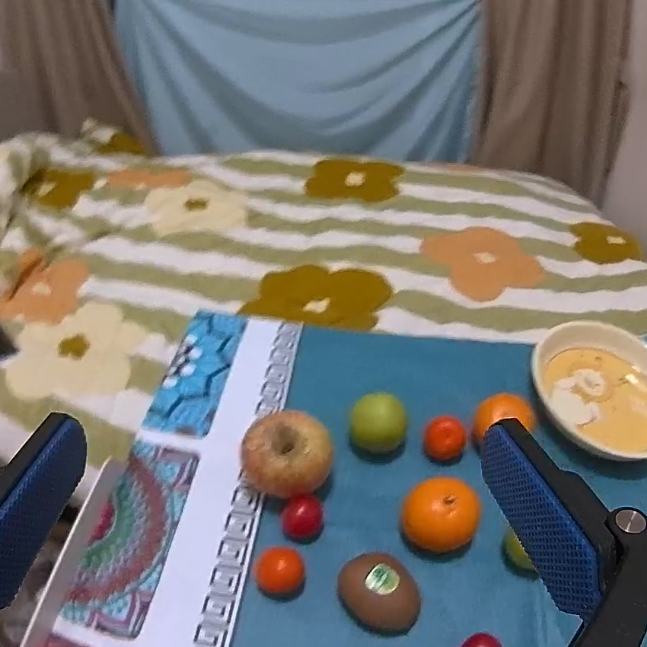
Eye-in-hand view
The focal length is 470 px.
[request] teleop here, will the green round fruit near (x=379, y=415) fit between the pads at 2.3 centimeters open? True or false?
[reply] false
[request] nearer the camera? the bowl or the green round fruit near (x=379, y=415)
[reply] Should be the green round fruit.
[request] Checking: how far is the small orange fruit near (x=442, y=511) from my camera right now?
[reply] Somewhere near 29.6 centimeters.
[request] For this image, determine the depth of the kiwi.
[reply] I'd estimate 25.7 centimeters.
